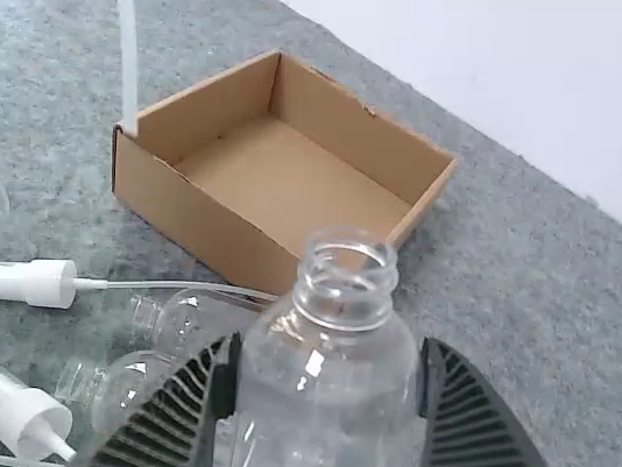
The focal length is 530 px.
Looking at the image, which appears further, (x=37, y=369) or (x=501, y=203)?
(x=501, y=203)

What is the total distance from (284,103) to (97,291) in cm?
18.2

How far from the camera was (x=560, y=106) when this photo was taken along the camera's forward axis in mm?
396

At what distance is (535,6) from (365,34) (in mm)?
140

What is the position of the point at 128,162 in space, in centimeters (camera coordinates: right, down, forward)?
(-9.7, -3.8, 27.8)

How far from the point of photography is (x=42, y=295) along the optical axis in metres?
0.25

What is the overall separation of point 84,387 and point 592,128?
0.37 meters

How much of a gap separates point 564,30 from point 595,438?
0.27 meters

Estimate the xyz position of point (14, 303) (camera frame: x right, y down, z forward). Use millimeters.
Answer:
(-142, 33, 250)

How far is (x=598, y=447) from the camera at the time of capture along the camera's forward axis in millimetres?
272

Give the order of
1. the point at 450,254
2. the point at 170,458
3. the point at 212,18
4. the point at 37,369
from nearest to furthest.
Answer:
the point at 170,458 < the point at 37,369 < the point at 450,254 < the point at 212,18

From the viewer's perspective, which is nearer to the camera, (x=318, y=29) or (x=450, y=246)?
(x=450, y=246)

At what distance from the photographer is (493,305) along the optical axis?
0.31m

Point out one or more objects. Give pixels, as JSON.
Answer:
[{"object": "clear bottle", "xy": [332, 372]}]

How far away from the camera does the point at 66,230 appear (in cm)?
28.5

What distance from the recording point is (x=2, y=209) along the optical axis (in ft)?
0.93

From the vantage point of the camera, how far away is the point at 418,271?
317 mm

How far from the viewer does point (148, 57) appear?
1.314 ft
